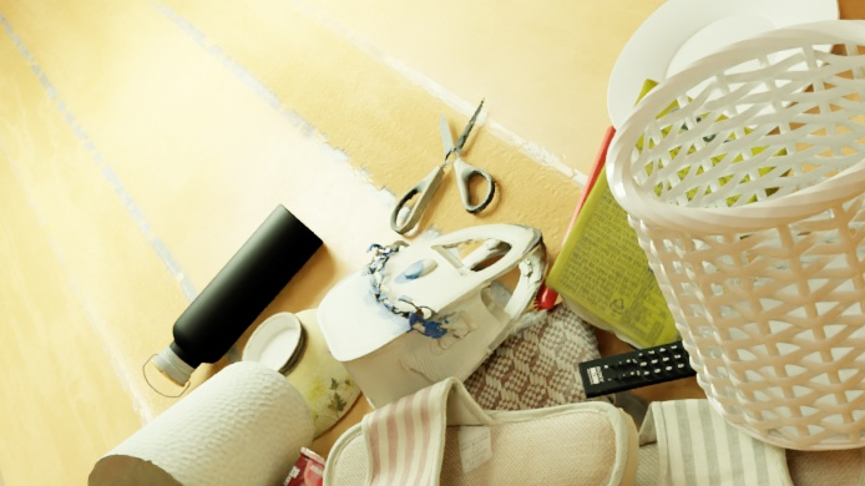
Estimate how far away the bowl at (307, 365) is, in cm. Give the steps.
Endpoints: (264, 320), (350, 411)
True span ≈ 11.6 cm
Span in the image = √((350 − 264)² + (411 − 320)²) = 125 px
Focal length ≈ 1140 px
Distance = focal length × true span / span in the image = 1140 × 11.6 / 125 = 105.8 cm
